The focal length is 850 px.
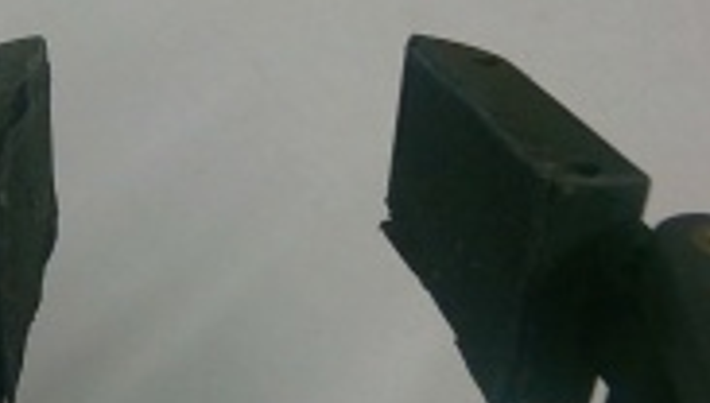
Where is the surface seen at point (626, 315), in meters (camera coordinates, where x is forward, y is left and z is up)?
(0.084, -0.024, -0.010)

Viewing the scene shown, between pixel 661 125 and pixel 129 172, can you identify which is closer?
pixel 129 172

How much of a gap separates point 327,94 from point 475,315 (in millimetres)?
112

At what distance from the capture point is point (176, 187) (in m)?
0.17

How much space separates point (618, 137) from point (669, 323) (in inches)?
6.25

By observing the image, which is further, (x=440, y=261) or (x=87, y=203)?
(x=87, y=203)

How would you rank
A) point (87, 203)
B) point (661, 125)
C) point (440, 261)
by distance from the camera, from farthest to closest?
point (661, 125), point (87, 203), point (440, 261)

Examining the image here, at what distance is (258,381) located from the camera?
0.16 m

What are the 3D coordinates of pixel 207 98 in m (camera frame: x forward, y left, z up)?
(0.185, 0.033, 0.023)

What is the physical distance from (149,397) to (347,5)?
111 millimetres

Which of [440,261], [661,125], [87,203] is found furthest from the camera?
[661,125]

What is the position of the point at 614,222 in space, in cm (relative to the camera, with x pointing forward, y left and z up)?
(8.4, -2.3, -0.2)

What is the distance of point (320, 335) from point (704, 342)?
10.6 centimetres

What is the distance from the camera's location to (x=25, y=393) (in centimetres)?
14.2

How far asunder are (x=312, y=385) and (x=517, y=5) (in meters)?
0.12

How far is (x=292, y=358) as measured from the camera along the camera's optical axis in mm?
166

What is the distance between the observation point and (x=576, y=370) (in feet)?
0.29

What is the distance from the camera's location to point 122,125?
0.569 feet

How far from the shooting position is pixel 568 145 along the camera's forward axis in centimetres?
8.7

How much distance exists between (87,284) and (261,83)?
2.53 inches

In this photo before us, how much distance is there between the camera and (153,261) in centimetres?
16.3

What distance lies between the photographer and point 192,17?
0.635 feet
